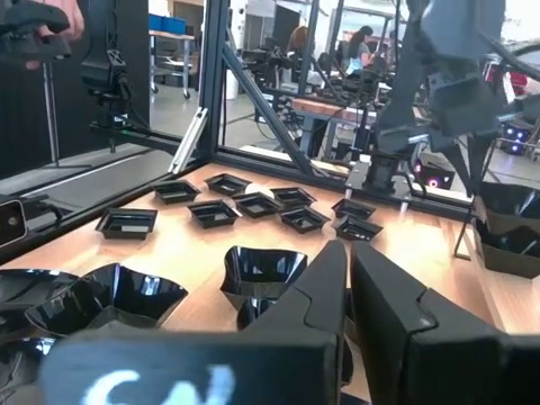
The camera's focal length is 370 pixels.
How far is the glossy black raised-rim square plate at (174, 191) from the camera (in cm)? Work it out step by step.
True size ≈ 6.1 cm
Edge pixels: (156, 193), (197, 190)
Size in the image = √((197 - 156)² + (193 - 190)²) = 41 px
Depth = focal length · true size / size in the image = 370 · 6.1 / 41 = 55.0 cm
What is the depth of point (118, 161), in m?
2.785
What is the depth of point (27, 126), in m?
2.190
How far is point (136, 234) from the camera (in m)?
0.441
